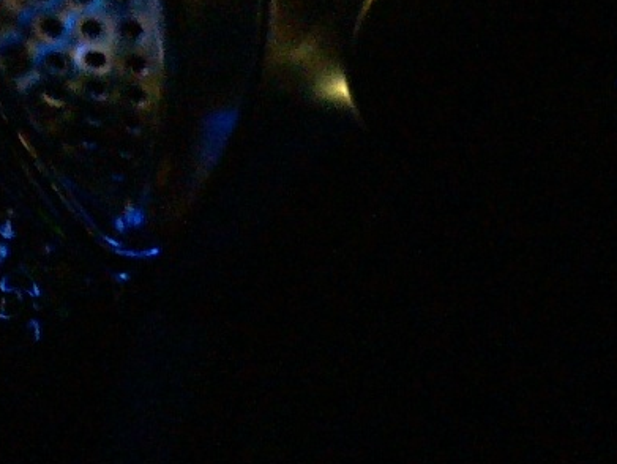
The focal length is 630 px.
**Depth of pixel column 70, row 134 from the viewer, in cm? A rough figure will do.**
About 30 cm.

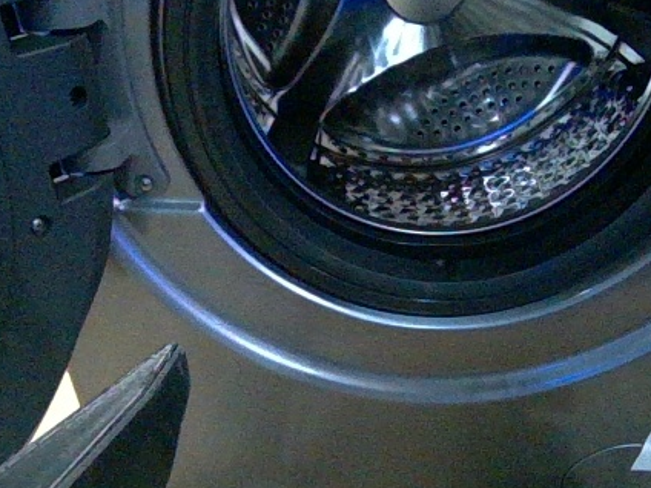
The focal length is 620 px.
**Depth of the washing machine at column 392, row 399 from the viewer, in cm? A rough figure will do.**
About 51 cm.

